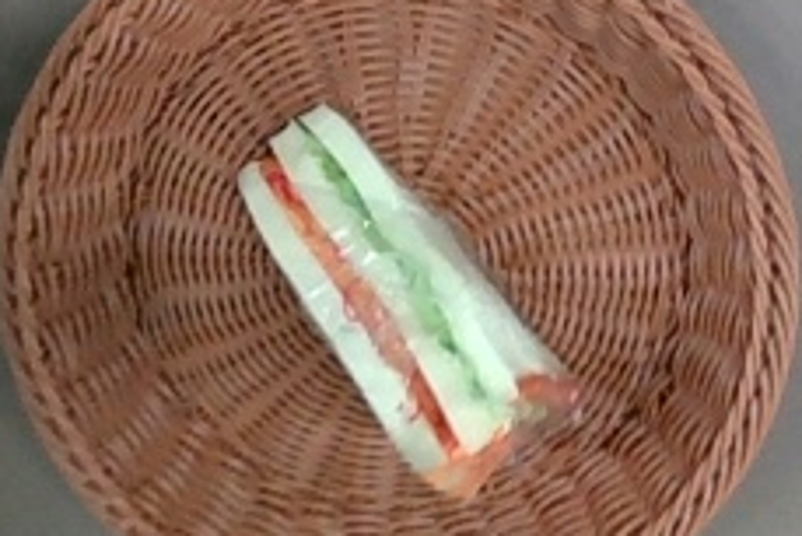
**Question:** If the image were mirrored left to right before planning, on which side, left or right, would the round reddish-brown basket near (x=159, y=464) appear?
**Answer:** right

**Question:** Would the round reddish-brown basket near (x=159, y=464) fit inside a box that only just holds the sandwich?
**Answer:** no

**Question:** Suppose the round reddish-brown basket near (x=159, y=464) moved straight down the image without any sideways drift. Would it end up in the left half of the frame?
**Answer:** yes

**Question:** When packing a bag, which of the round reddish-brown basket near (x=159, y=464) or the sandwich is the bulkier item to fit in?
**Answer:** the round reddish-brown basket

